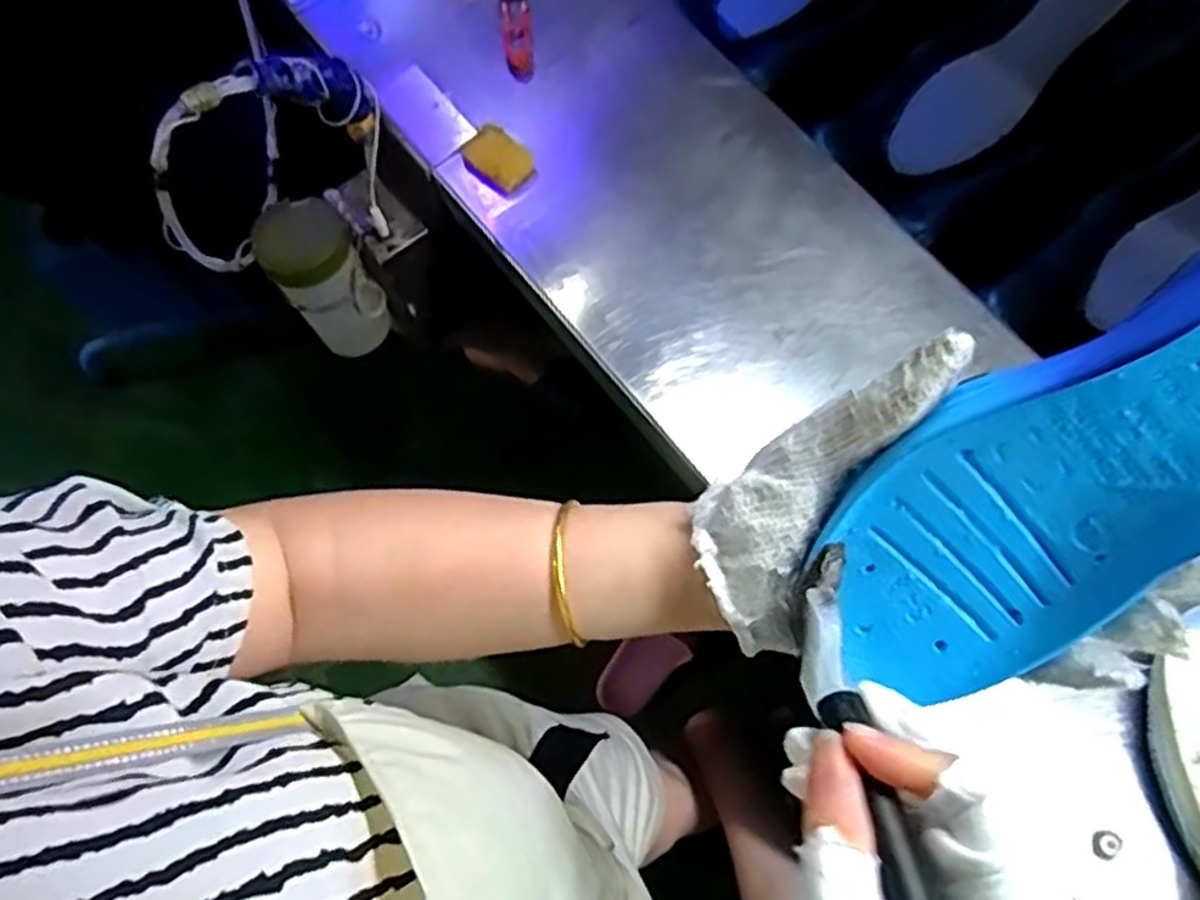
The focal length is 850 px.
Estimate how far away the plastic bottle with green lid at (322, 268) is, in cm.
74.6
